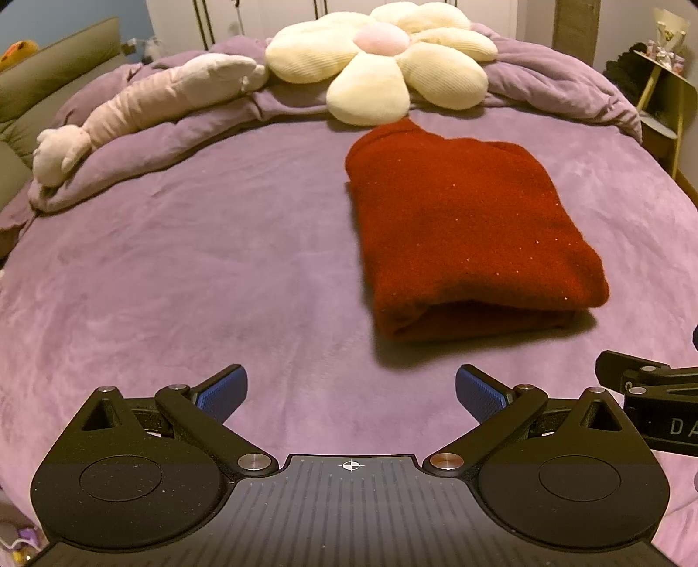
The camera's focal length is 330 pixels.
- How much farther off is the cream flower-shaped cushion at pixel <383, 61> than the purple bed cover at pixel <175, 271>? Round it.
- Approximately 18 cm
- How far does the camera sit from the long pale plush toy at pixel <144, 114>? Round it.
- Approximately 55 cm
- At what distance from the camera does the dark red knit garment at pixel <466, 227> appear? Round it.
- Approximately 25 cm
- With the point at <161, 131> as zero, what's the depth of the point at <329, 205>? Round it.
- Approximately -14 cm
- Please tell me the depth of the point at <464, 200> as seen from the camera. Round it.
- Approximately 27 cm
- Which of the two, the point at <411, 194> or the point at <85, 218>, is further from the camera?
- The point at <85, 218>
